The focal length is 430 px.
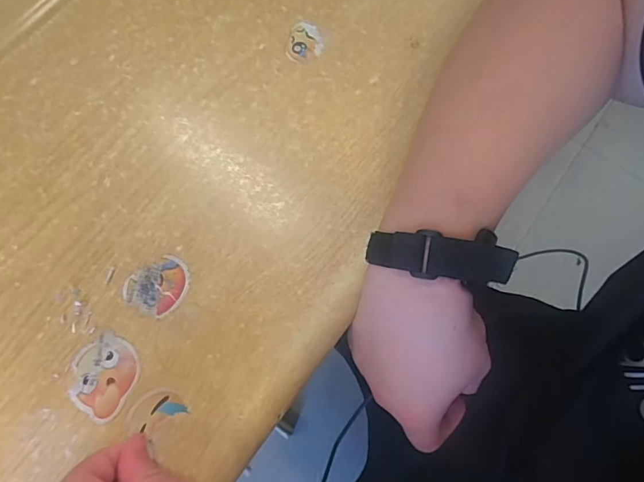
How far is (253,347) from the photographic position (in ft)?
0.91

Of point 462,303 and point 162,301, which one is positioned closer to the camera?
point 462,303

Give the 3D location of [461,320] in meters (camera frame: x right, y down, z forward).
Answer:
(0.079, 0.045, 0.246)

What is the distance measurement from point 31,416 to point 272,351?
0.15 metres

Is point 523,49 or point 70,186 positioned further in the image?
point 70,186

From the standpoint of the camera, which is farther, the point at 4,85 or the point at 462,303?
the point at 4,85

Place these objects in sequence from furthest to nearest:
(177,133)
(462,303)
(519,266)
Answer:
(519,266), (177,133), (462,303)

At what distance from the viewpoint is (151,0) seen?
357mm

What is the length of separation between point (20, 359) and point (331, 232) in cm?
21.9

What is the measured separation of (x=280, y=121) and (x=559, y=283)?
0.64 metres

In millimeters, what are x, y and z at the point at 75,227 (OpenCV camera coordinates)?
(-175, -10, 300)

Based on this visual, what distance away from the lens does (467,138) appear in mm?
250

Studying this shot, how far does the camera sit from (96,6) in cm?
35.7

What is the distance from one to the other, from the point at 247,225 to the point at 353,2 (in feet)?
0.71

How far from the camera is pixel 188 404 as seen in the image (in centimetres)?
26.8

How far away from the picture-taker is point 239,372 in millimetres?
273

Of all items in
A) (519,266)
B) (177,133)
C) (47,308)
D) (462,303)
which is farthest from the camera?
(519,266)

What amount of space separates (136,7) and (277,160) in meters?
0.19

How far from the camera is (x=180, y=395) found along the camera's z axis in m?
0.27

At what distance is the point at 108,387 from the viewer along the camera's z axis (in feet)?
0.89

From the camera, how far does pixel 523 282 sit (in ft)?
2.56

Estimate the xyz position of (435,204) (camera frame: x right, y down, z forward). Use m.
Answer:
(0.064, -0.021, 0.242)

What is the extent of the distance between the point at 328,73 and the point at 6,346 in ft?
0.98
